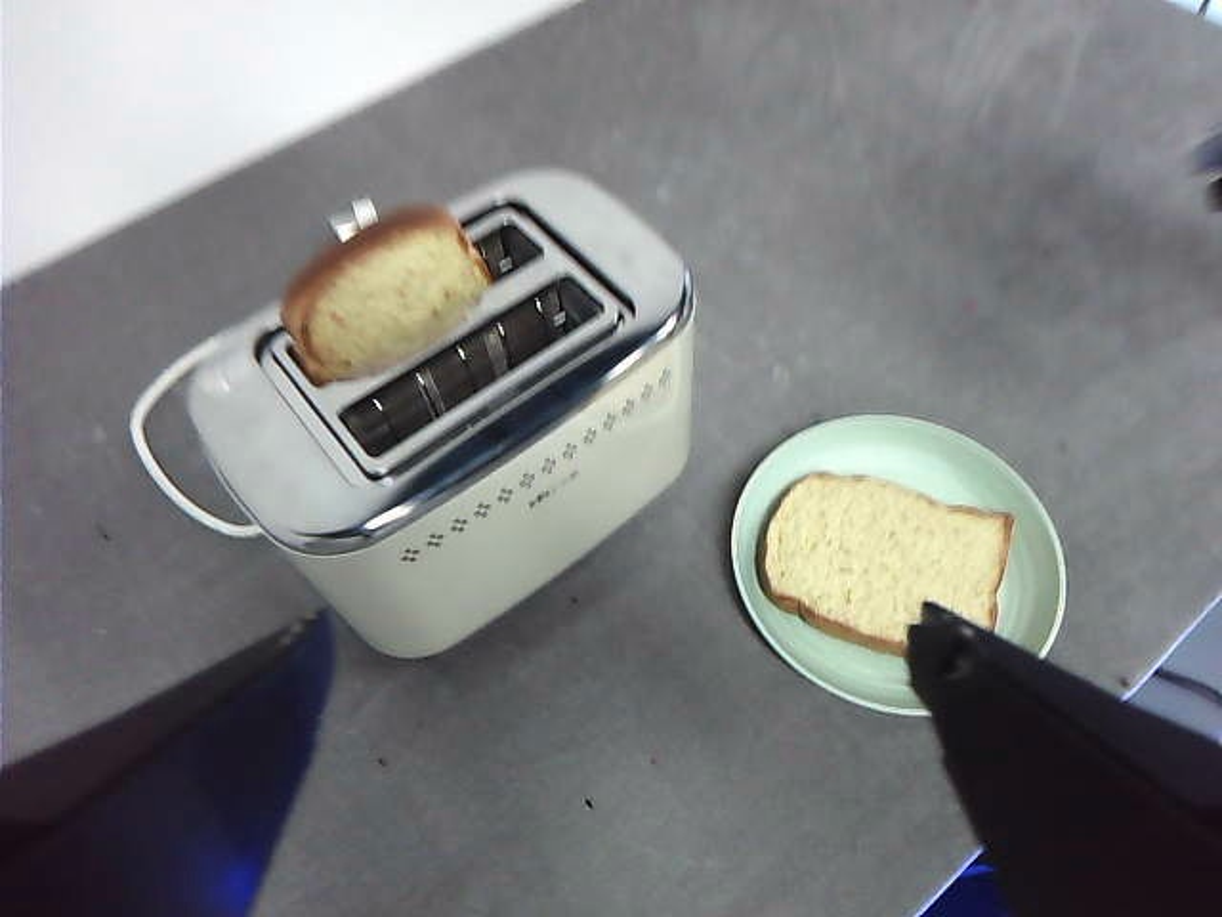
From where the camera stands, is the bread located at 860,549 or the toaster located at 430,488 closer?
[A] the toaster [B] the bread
A
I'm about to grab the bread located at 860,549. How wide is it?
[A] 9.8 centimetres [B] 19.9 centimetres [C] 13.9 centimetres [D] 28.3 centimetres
C
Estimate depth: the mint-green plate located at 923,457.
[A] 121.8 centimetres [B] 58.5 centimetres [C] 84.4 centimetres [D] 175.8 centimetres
B
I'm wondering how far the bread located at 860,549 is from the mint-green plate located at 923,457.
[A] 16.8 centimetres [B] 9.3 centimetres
B
